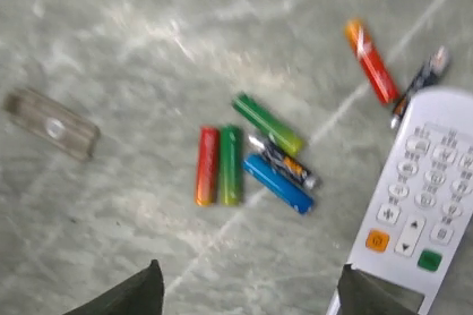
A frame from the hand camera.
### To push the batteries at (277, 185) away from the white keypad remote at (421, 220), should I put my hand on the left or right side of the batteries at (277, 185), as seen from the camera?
Right

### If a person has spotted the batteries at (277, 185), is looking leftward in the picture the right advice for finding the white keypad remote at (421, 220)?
No

